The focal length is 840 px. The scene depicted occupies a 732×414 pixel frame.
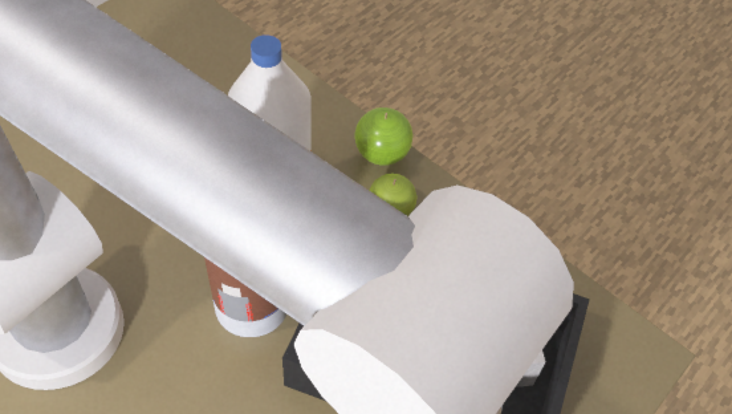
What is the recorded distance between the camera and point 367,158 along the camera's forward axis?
3.697 ft

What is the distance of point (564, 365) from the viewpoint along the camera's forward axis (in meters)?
0.91

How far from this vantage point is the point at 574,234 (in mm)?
2085

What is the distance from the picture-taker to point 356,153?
116.5 centimetres

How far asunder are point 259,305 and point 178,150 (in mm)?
505

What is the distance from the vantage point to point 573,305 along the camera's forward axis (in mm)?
966

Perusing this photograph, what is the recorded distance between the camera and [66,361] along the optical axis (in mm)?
934

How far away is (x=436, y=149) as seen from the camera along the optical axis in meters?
2.22

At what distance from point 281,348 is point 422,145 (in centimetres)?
130.0

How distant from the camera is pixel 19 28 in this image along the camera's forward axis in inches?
18.60

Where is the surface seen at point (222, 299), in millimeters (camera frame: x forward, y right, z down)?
(939, -158, 102)

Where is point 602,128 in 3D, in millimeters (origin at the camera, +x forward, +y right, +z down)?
(2296, 662, -221)

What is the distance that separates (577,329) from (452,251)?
0.55m

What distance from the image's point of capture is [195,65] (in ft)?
4.08

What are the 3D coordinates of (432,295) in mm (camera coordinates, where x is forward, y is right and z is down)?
(422, 34, 45)

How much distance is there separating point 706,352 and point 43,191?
62.64 inches

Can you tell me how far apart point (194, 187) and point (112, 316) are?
565mm
